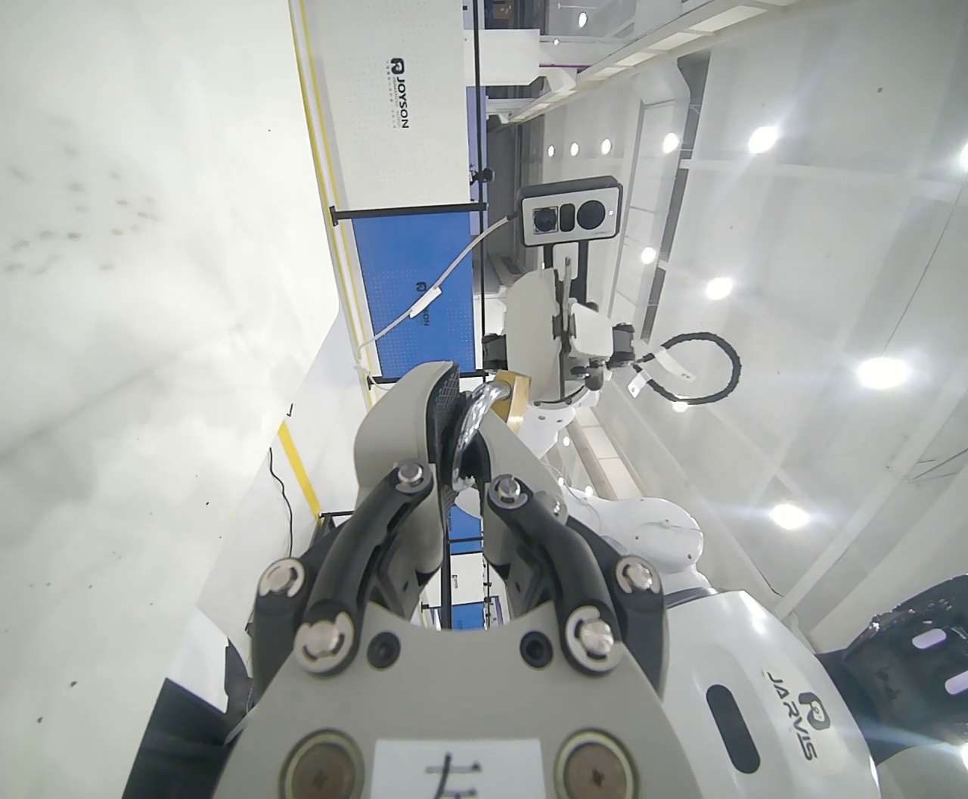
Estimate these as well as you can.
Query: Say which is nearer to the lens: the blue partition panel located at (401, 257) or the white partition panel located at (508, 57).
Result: Pretty sure it's the blue partition panel.
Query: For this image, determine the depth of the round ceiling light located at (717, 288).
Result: 430.2 centimeters, roughly.
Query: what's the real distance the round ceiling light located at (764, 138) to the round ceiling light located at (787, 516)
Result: Around 403.8 centimeters.
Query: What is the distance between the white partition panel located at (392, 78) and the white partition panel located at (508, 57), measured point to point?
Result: Roughly 346.2 centimeters in a straight line.
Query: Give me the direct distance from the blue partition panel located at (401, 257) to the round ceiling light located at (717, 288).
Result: Roughly 383.3 centimeters.
